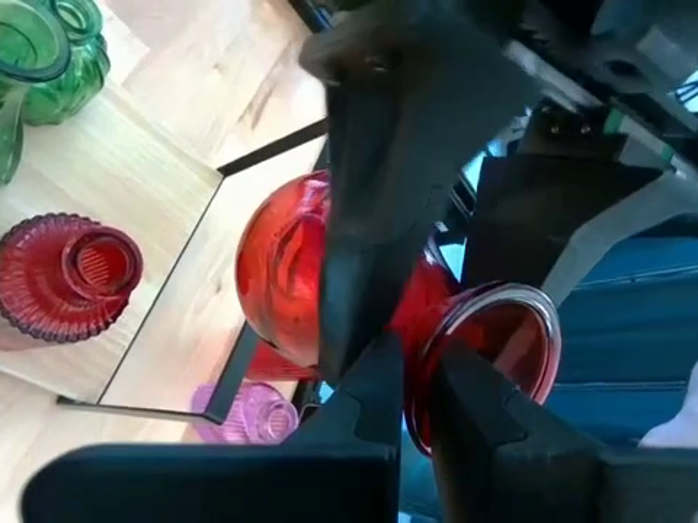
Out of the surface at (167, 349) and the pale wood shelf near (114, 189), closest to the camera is the pale wood shelf near (114, 189).
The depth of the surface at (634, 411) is 2.167 m.
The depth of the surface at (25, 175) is 0.290 m.
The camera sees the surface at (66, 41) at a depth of 0.203 m.
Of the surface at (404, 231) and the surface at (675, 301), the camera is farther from the surface at (675, 301).
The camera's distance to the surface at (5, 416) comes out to 0.295 m.
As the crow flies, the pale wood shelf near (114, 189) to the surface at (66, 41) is 0.142 m.
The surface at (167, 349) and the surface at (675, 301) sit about 2.614 m from each other.
